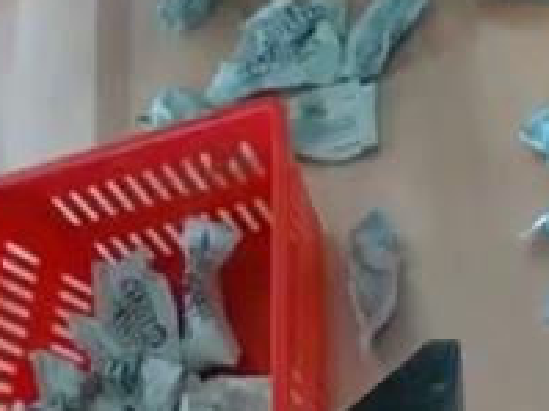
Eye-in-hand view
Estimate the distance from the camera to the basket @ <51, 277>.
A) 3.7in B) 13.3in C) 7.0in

B) 13.3in

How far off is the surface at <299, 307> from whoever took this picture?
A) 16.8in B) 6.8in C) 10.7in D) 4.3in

C) 10.7in

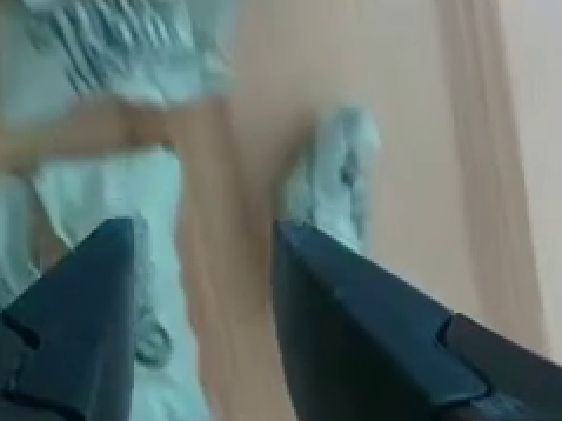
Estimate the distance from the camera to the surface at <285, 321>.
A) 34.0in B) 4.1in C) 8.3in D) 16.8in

B) 4.1in

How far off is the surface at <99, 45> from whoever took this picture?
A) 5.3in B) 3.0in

A) 5.3in

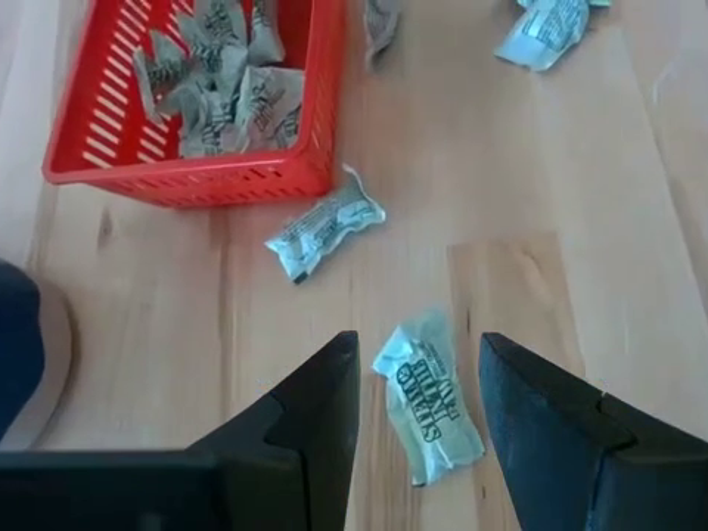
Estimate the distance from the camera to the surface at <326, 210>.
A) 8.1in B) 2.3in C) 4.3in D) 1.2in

A) 8.1in

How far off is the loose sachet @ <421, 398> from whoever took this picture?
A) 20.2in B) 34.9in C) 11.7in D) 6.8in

D) 6.8in

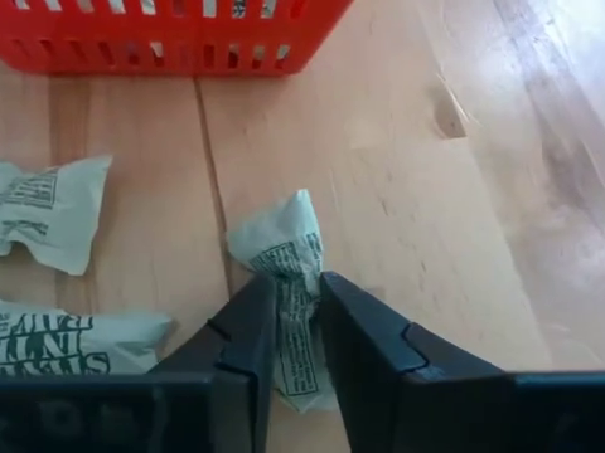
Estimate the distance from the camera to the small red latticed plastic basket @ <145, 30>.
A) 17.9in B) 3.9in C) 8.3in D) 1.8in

B) 3.9in

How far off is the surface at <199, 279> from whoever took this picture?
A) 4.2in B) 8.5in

A) 4.2in

